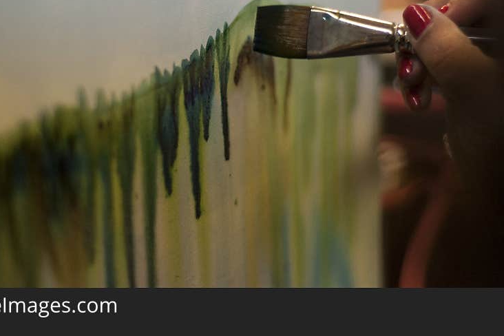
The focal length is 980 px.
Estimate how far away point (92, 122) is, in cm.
32.8
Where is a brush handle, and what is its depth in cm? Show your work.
Location: (471, 33)
Edges: (394, 38), (499, 40)
Span in pixels = √((499 - 394)² + (40 - 38)²) = 105 px
Physical span ≈ 4.6 cm
Depth = focal length · physical span / span in pixels = 980 · 4.6 / 105 = 42.9 cm
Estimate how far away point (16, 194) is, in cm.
30.6
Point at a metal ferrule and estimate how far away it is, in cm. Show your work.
Location: (352, 35)
Edges: (309, 31), (408, 40)
Span in pixels = √((408 - 309)² + (40 - 31)²) = 99 px
Physical span ≈ 4.4 cm
Depth = focal length · physical span / span in pixels = 980 · 4.4 / 99 = 43.6 cm
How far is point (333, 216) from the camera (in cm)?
53.0
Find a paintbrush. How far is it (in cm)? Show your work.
Location: (336, 32)
Edges: (255, 30), (495, 40)
Span in pixels = √((495 - 255)² + (40 - 30)²) = 240 px
Physical span ≈ 10.6 cm
Depth = focal length · physical span / span in pixels = 980 · 10.6 / 240 = 43.3 cm
